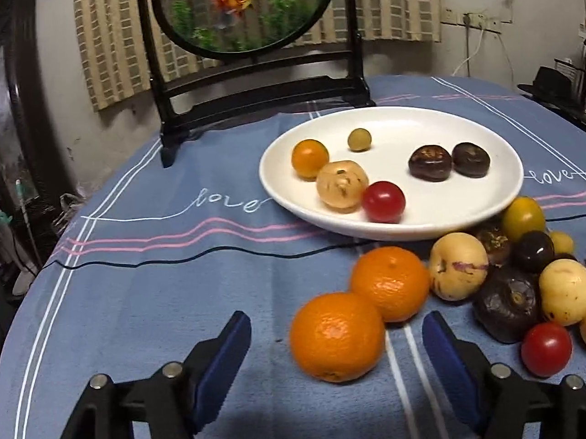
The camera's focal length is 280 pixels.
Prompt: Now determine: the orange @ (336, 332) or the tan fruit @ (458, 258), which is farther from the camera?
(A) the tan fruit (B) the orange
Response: A

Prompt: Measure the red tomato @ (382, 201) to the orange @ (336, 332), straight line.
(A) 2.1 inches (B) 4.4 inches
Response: B

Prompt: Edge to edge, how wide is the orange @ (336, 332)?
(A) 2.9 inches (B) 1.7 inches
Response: B

